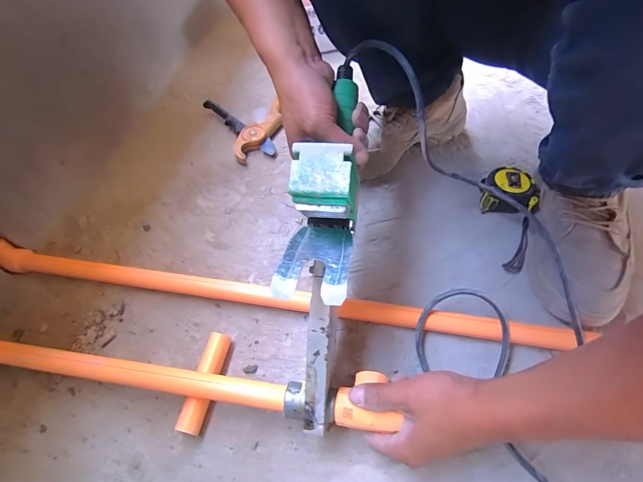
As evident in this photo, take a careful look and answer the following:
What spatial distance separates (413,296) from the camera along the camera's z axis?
0.43 m

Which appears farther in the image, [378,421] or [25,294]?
[25,294]

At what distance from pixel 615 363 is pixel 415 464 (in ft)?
0.58

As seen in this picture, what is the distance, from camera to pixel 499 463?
0.33 meters

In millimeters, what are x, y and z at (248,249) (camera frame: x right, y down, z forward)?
(-110, 13, 500)

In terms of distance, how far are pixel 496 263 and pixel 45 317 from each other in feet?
2.05

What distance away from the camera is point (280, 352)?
1.342 ft

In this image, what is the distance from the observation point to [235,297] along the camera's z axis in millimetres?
459

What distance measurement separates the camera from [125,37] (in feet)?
2.13

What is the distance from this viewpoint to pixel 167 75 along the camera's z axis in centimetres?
73.8

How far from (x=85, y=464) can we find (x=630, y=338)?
51.1 cm

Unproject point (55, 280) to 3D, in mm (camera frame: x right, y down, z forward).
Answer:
(-388, 57, 482)

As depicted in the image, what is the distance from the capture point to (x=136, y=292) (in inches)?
18.24

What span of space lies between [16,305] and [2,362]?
0.08 m

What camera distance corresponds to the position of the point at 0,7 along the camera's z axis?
0.47m

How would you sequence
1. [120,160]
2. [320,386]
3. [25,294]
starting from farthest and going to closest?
[120,160] > [25,294] > [320,386]

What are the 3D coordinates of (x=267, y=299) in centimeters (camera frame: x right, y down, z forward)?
(-7.6, 8.2, 46.7)

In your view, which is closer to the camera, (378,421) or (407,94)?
(378,421)

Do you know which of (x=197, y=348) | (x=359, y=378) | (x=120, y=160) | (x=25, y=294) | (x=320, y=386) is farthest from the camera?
(x=120, y=160)

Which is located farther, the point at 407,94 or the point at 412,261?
the point at 412,261

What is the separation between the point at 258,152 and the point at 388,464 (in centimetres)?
51.1

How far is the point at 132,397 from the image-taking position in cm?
39.0

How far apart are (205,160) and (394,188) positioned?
0.35m
